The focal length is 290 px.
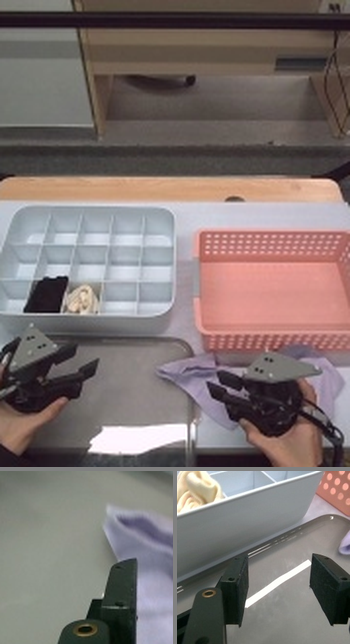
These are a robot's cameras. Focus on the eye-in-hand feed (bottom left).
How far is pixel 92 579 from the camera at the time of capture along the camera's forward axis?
18.0 cm

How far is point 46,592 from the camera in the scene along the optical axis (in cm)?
18.5

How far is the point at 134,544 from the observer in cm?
17.8

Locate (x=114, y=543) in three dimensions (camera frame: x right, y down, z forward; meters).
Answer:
(0.018, -0.009, 0.184)

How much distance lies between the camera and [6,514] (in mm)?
246

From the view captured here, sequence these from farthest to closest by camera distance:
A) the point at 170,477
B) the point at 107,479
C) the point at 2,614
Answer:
the point at 107,479
the point at 170,477
the point at 2,614

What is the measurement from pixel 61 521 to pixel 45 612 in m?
0.074

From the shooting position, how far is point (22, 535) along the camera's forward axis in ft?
0.737

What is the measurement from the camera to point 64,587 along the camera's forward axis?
0.182m

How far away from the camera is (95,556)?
0.625 ft

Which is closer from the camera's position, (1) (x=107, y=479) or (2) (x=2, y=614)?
(2) (x=2, y=614)

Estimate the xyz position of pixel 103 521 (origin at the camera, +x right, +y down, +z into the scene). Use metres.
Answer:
(0.012, -0.025, 0.206)

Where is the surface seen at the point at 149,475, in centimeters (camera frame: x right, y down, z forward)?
(4.9, -6.4, 22.5)

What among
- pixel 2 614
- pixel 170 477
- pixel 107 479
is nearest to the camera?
pixel 2 614

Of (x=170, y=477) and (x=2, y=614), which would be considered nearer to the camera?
(x=2, y=614)

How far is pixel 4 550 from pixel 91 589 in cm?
7.8

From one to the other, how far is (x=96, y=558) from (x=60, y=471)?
4.28 inches

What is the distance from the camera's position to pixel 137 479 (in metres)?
0.227

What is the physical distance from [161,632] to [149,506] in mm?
95

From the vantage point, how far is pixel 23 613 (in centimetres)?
18.0

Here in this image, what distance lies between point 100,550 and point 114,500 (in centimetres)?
4.8

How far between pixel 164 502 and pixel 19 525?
10.9 centimetres
